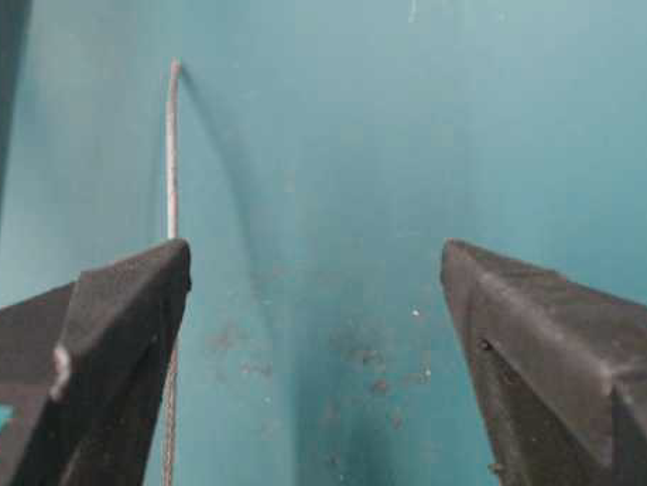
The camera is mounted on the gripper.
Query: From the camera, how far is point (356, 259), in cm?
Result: Approx. 21.1 cm.
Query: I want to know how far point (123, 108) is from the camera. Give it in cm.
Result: Approx. 21.7 cm.
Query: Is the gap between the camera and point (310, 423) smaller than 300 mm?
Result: Yes.
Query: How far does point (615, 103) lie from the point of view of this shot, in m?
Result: Approx. 0.226 m.
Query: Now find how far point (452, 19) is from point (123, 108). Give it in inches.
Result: Approx. 3.3 in.
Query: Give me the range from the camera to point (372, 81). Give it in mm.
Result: Approx. 224 mm.
